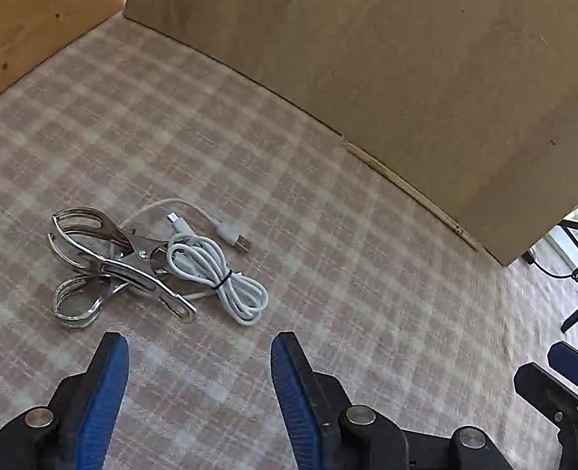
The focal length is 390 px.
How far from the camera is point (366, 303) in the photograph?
0.388 meters

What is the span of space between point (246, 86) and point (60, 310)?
0.333 m

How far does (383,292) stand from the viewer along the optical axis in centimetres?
40.4

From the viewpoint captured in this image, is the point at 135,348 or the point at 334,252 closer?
the point at 135,348

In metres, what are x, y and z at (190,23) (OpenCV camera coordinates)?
(-0.111, -0.264, 0.422)

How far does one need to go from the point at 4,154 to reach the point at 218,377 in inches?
10.95

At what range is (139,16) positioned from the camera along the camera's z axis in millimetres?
425

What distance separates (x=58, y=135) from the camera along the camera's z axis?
0.315m

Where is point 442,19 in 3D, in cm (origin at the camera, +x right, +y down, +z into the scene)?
(17.6, -22.3, 34.8)

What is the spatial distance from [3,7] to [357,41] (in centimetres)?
37.5

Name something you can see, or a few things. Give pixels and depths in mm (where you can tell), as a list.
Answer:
- coiled white USB cable (219, 269)
- checked cloth (332, 223): 411 mm

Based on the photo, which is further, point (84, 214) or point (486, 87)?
point (486, 87)

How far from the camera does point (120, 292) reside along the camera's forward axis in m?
0.281

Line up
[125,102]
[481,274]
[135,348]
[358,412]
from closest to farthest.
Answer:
[358,412], [135,348], [125,102], [481,274]

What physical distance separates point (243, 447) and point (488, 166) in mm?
407

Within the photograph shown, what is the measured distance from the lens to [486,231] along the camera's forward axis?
0.487m

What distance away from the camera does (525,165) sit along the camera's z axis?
408 millimetres

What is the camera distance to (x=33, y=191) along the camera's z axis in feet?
0.923
